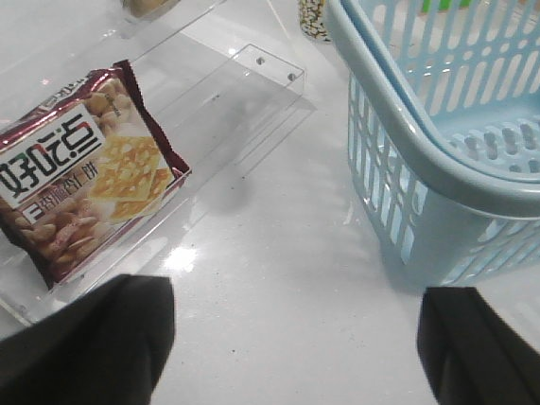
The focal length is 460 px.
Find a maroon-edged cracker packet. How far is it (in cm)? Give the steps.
Pixel: (80, 176)
Edges: (38, 106), (124, 233)
Apparent size = sqrt((124 - 38)^2 + (233 - 106)^2) = 153 px
True size ≈ 11.5 cm
Depth = focal length * true size / apparent size = 460 * 11.5 / 153 = 34.6 cm
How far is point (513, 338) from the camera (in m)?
0.087
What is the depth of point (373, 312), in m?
0.374
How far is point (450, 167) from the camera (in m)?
0.223
